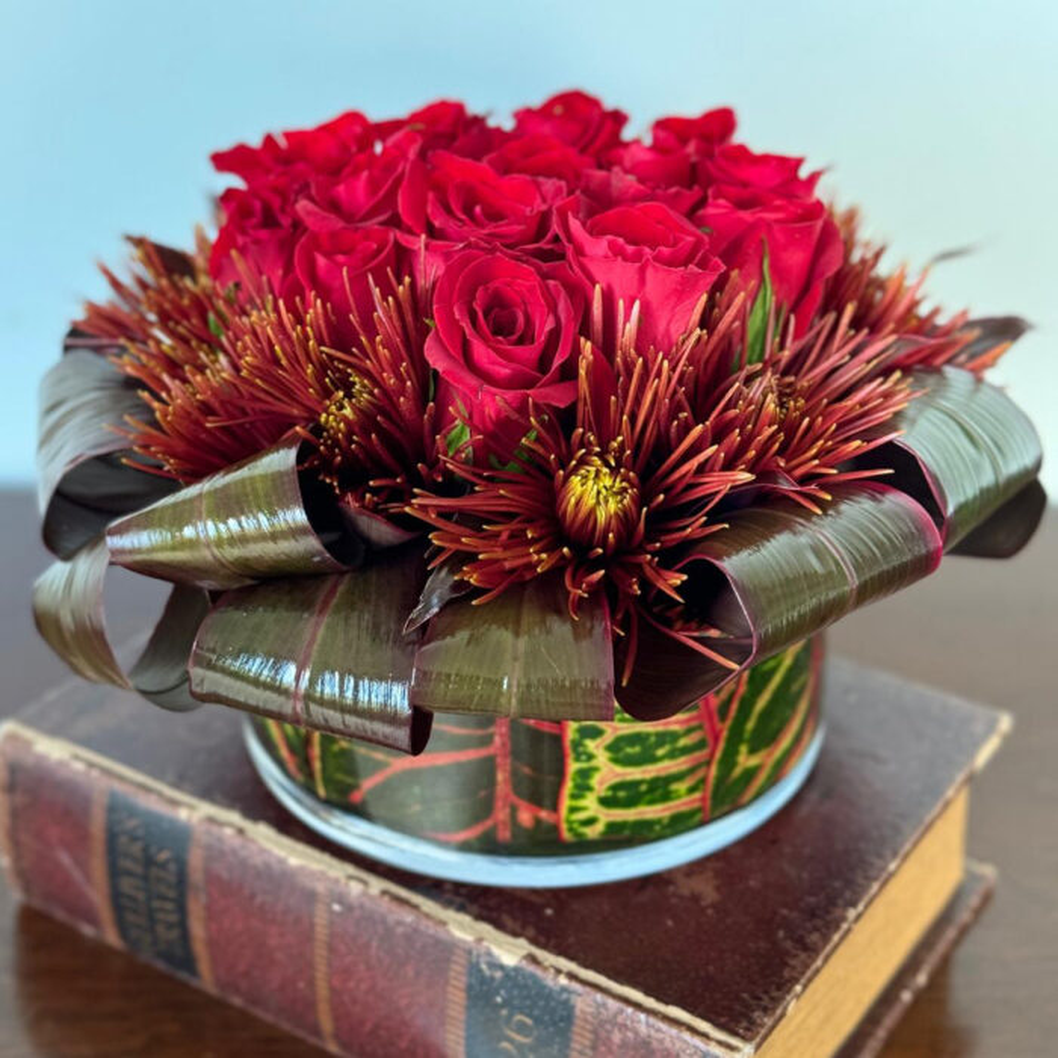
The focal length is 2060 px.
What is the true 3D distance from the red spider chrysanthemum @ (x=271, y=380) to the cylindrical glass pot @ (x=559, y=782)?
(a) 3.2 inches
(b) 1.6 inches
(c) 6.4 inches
c
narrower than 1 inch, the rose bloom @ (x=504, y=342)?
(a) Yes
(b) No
b
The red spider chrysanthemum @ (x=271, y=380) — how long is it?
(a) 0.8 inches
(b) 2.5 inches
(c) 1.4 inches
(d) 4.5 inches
d
